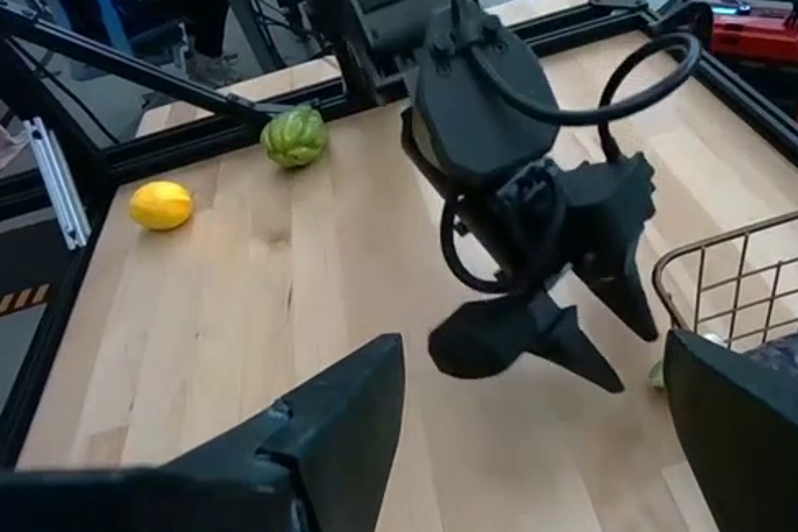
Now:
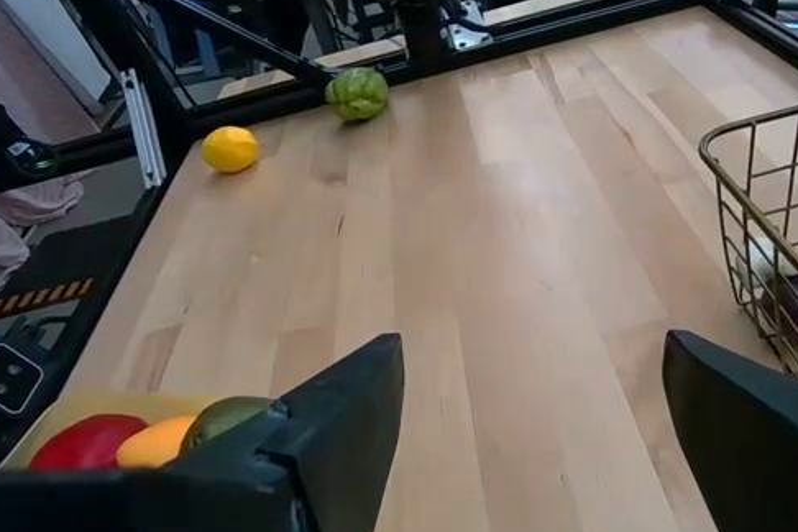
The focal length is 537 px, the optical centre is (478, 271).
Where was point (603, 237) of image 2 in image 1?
hidden
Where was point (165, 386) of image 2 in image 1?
hidden
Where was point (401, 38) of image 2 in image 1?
[335, 62]
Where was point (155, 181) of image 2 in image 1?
[78, 240]
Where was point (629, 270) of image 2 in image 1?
hidden
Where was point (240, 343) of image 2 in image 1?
hidden
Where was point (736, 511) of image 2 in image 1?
on the gripper
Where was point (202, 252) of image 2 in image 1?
[142, 330]
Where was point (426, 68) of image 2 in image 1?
[365, 102]
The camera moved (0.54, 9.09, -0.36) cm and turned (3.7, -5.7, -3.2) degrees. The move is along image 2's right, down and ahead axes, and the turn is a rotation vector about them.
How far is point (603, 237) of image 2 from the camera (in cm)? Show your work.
Same point in image 1: hidden, so can't triangulate
Estimated depth ≈ 42.0 cm
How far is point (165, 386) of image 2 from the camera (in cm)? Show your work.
Same point in image 1: hidden, so can't triangulate
Estimated depth ≈ 40.5 cm
